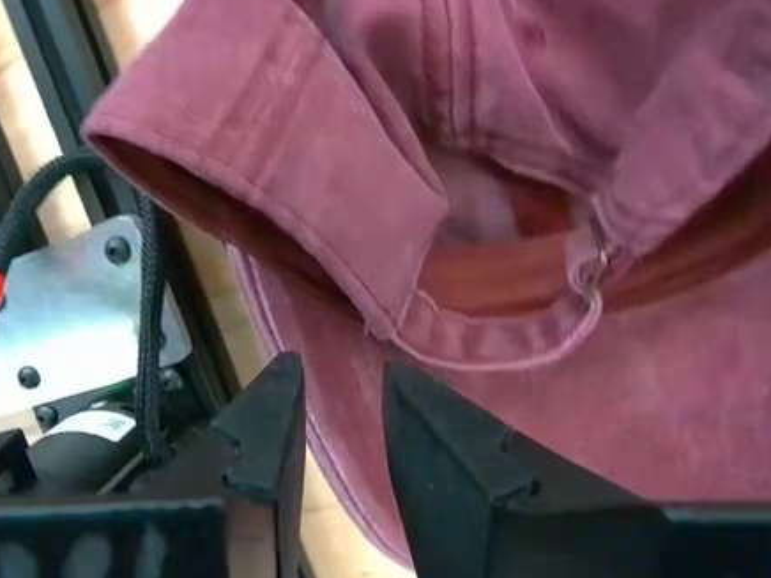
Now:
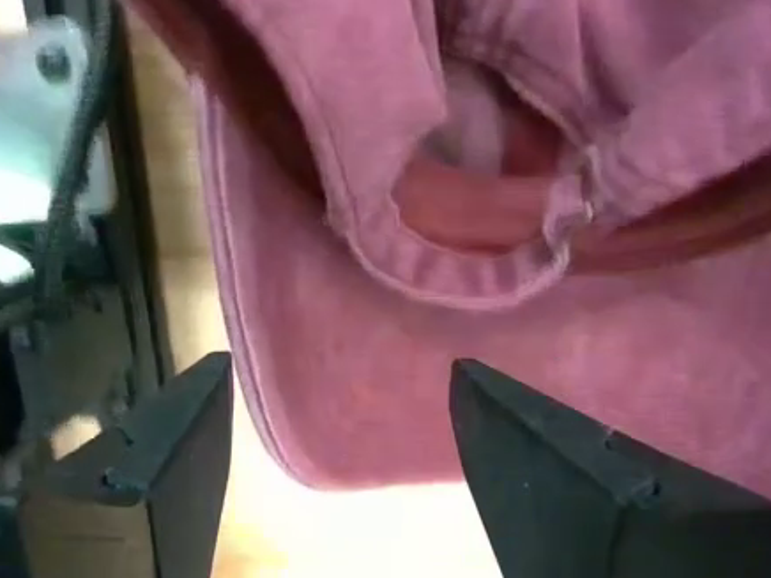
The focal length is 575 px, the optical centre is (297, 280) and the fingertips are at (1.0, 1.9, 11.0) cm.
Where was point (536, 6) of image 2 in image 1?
[498, 99]
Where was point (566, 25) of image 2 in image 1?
[531, 106]
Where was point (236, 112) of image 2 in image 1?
[268, 261]
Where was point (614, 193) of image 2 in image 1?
[619, 236]
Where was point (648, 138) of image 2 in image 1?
[634, 182]
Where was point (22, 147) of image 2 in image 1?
[107, 322]
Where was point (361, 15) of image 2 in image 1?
[343, 163]
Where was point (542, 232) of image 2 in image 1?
[569, 284]
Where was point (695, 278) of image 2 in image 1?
[735, 290]
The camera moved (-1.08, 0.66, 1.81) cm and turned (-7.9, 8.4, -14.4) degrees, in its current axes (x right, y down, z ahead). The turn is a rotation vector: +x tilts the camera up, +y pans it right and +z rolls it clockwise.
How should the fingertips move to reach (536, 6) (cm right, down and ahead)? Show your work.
In image 1: (498, 99)
Lens distortion: small
With the camera's turn undone = (498, 99) rotated by (7.9, -8.4, 14.4) degrees = (463, 65)
Disparity in x = 463 - 536 = -73 px
Pixels from centre = 463 - 297 = 166 px
Depth = (focal length * move right - pixels from centre * move ahead) / disparity = (575 * (-1.08) - 166 * 1.81) / (-73) = (-621 - 300.46) / (-73) = -921.46 / (-73) = 12.6 cm
Right of the camera = (x - centre x) * depth / focal length = (536 - 297) * 12.6 / 575 = 5.2 cm
Down from the camera = (y - centre y) * depth / focal length = (6 - 280) * 12.6 / 575 = -6.0 cm
From the fingertips = (right, down, depth) - fingertips = (5.2, -6.0, 12.6) - (1.0, 1.9, 11.0) = (4.2, -7.9, 1.6) cm
Is that point where the fingertips would close? no
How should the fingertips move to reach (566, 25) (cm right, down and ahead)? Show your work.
In image 1: (531, 106)
Lens distortion: small
With the camera's turn undone = (531, 106) rotated by (7.9, -8.4, 14.4) degrees = (491, 82)
Disparity in x = 491 - 566 = -75 px
Pixels from centre = 491 - 297 = 194 px
Depth = (focal length * move right - pixels from centre * move ahead) / disparity = (575 * (-1.08) - 194 * 1.81) / (-75) = (-621 - 351.14) / (-75) = -972.14 / (-75) = 13.0 cm
Right of the camera = (x - centre x) * depth / focal length = (566 - 297) * 13.0 / 575 = 6.1 cm
Down from the camera = (y - centre y) * depth / focal length = (25 - 280) * 13.0 / 575 = -5.8 cm
From the fingertips = (right, down, depth) - fingertips = (6.1, -5.8, 13.0) - (1.0, 1.9, 11.0) = (5.1, -7.7, 2.0) cm
Is that point where the fingertips would close? no
